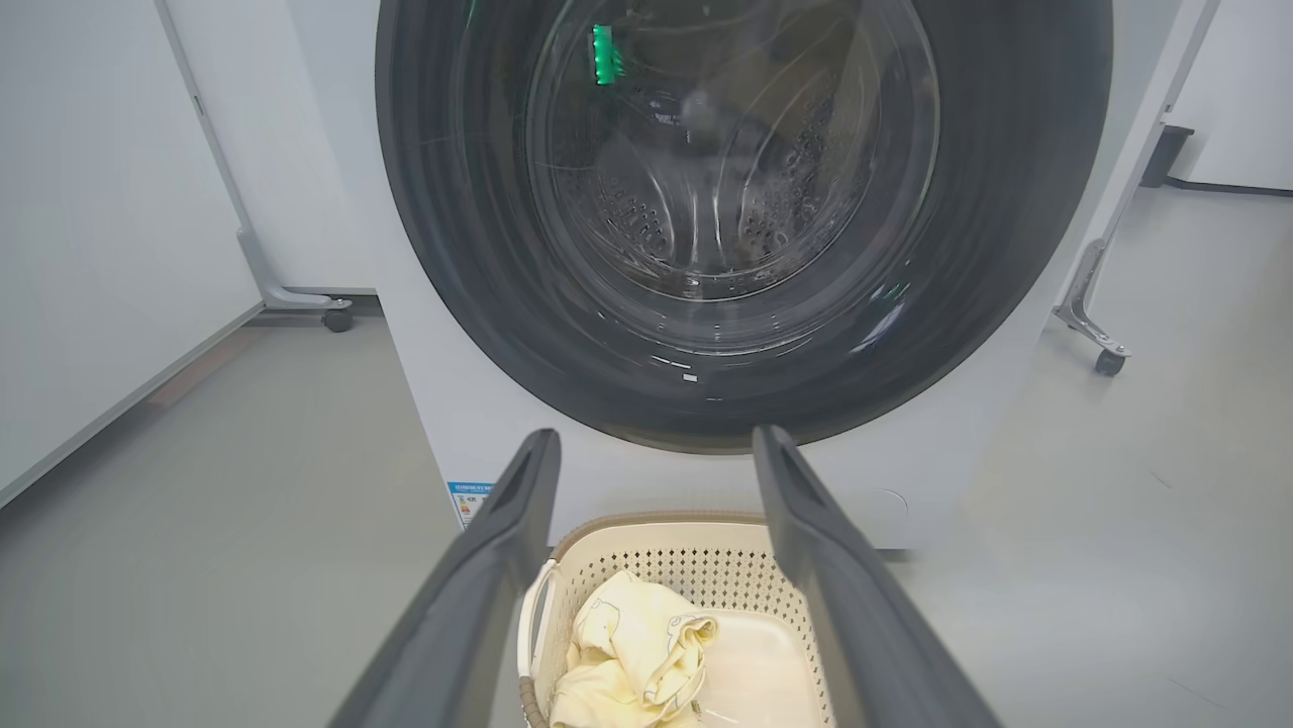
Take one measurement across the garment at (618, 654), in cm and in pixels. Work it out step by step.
Physical size ≈ 12.8 cm
Edges: (570, 645), (704, 670)
Apparent size = √((704 - 570)² + (670 - 645)²) = 136 px
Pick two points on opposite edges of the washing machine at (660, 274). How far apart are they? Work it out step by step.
Physical size ≈ 59.0 cm
Edges: (373, 274), (1065, 274)
Apparent size = 1065 - 373 = 692 px
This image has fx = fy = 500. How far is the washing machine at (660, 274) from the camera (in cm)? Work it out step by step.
Distance = focal length × physical size / apparent size = 500 × 59.0 / 692 = 42.6 cm
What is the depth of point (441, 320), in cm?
44.8
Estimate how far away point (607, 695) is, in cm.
41.4
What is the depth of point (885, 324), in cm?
40.7
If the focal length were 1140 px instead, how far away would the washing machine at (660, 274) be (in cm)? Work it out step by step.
Distance = focal length × physical size / apparent size = 1140 × 59.0 / 692 = 97.2 cm
